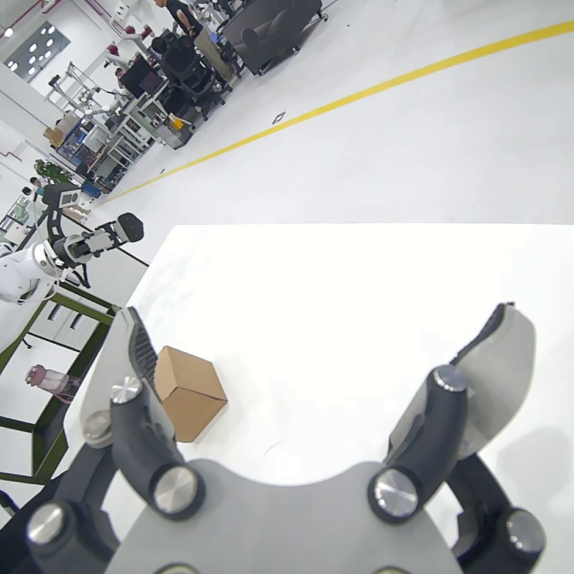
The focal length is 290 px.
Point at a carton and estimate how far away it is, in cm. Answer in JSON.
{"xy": [188, 388], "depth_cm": 35.3}
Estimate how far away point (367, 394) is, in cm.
28.5
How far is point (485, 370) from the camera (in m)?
0.078
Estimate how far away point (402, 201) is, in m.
1.245
